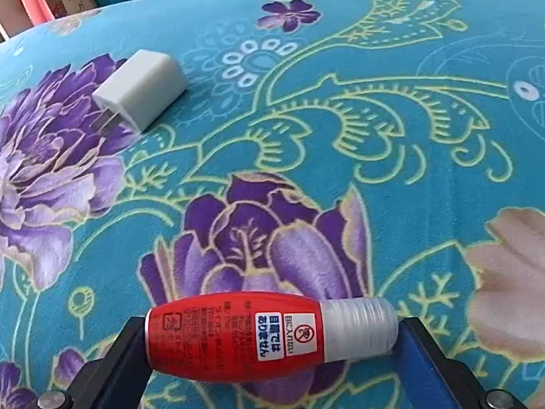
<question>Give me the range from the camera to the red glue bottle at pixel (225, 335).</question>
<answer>around 10.4 cm</answer>
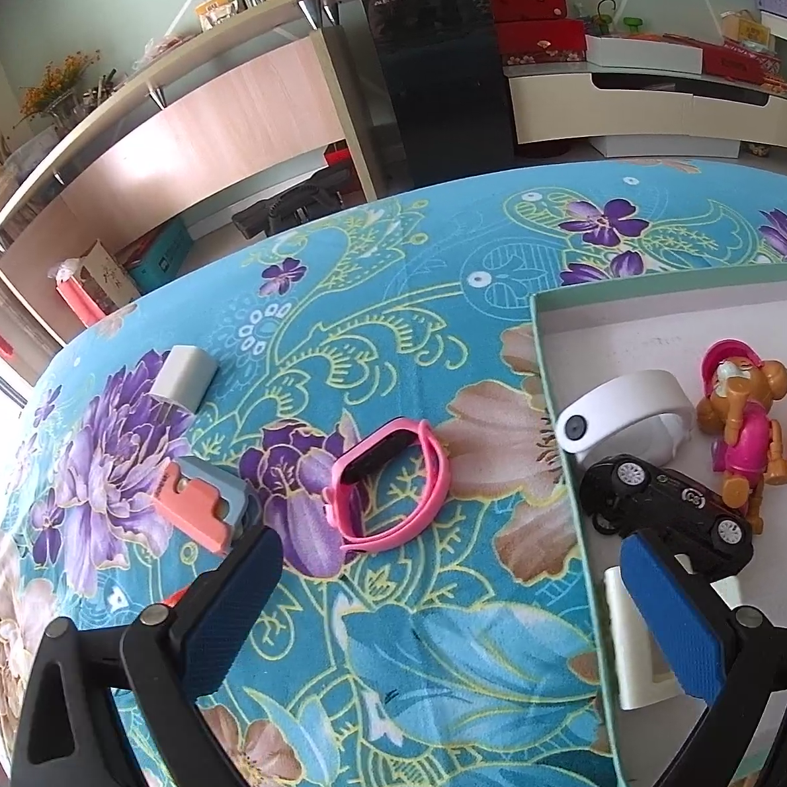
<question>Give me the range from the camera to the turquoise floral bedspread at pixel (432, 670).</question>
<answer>around 13.8 cm</answer>
